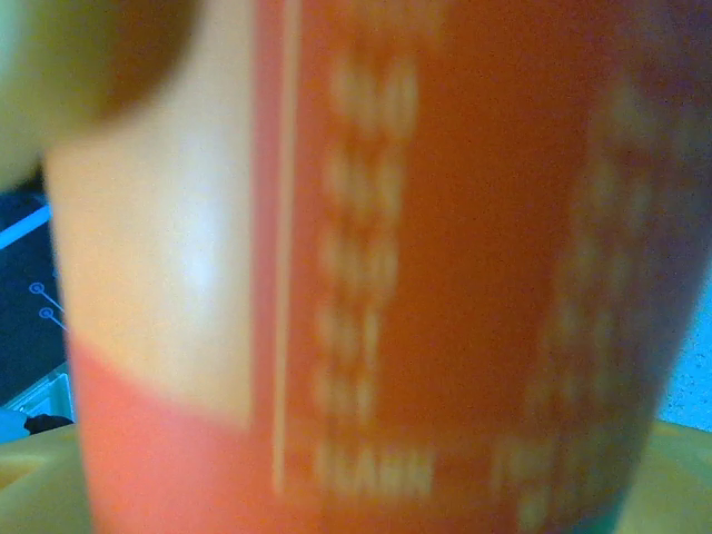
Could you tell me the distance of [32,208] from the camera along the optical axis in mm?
583

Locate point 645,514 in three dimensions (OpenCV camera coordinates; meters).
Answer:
(0.050, 0.042, 0.075)

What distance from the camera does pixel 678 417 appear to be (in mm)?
356

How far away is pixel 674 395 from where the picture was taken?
367mm

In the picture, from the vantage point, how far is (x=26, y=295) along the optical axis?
2.034 ft

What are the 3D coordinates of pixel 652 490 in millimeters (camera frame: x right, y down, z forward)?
(50, 37, 73)

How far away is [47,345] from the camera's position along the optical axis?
665 mm

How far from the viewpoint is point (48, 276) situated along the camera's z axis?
0.626 meters

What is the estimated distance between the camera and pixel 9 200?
565 mm

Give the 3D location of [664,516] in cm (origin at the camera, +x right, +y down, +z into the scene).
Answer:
(5.0, 4.0, 7.0)

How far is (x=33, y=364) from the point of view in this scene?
0.665 metres

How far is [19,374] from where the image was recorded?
25.93 inches
